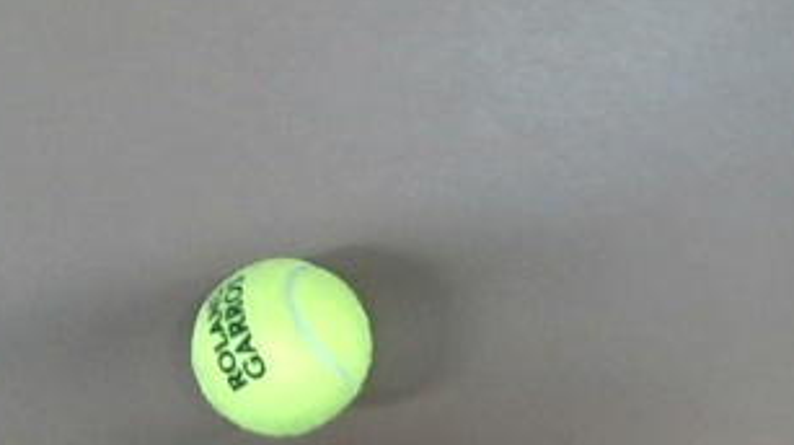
the ball located at (280, 342) span across = 7 centimetres
distance from camera to the ball located at (280, 342) = 36 centimetres
